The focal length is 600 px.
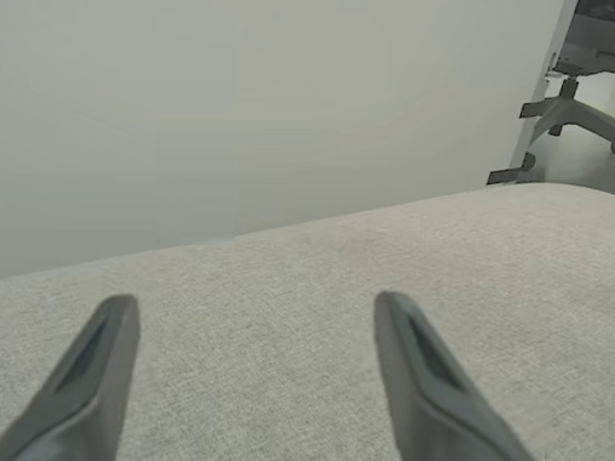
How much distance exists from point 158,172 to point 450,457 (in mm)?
470

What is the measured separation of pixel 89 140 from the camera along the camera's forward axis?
18.45 inches

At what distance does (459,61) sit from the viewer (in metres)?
0.66

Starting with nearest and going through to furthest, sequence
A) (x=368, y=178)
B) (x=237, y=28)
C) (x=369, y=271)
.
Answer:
(x=369, y=271)
(x=237, y=28)
(x=368, y=178)

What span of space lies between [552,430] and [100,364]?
201 mm

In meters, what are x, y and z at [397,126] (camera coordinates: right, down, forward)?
(0.093, -0.109, 0.654)

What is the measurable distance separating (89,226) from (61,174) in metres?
0.05

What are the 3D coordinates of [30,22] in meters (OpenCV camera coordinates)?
(-0.197, -0.149, 0.410)

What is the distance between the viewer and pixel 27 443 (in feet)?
0.23

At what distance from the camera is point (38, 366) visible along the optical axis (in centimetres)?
21.4

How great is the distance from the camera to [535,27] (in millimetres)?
709

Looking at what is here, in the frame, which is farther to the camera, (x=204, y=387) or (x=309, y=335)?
(x=309, y=335)

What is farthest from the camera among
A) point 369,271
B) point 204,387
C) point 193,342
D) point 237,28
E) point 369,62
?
point 369,62

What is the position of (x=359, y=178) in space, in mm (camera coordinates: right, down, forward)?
(54, -55, 657)

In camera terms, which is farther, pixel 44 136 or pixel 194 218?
pixel 194 218

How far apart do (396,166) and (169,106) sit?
28.3cm

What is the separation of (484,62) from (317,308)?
492 mm

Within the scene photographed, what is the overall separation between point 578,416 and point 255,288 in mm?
151

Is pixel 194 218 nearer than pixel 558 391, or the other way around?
pixel 558 391

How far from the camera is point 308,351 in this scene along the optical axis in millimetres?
251

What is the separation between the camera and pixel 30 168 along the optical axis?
451 mm

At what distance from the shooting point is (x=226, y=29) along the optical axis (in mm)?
497

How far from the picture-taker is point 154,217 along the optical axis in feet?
1.75
